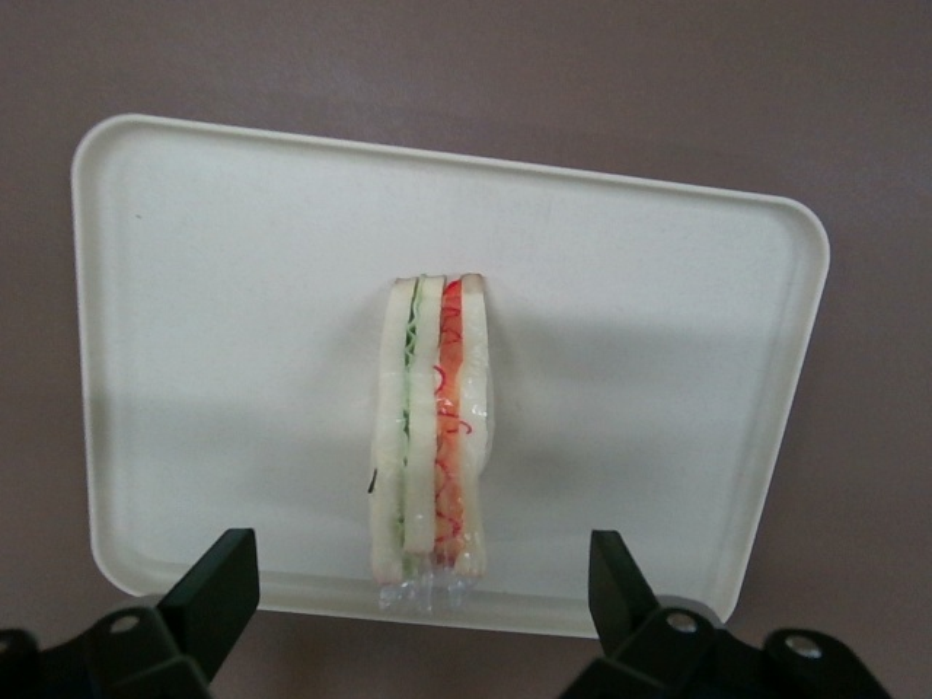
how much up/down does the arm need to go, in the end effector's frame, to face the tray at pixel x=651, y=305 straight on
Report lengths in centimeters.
up: 5.6 cm
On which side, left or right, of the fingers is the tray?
right
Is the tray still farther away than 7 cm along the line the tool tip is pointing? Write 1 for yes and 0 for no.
1
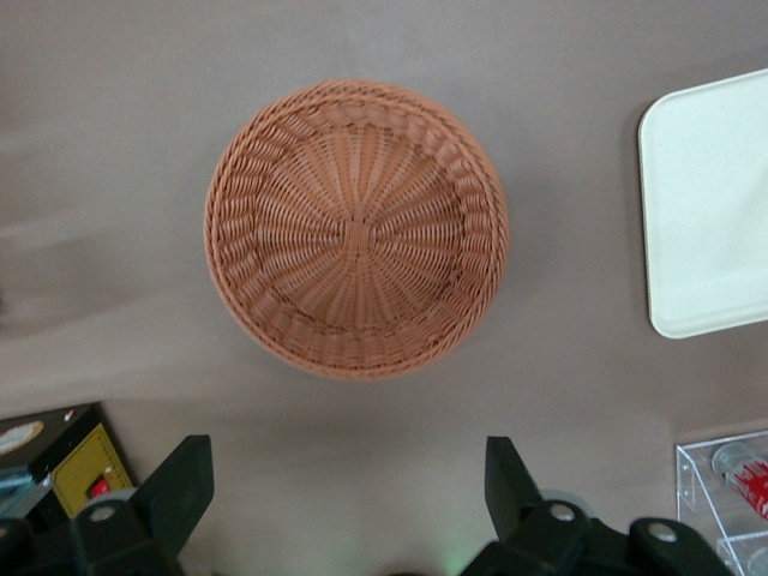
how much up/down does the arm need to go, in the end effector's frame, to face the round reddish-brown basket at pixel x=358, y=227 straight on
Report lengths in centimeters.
up: 6.7 cm
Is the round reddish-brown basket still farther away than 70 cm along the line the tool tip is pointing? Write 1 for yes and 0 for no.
0
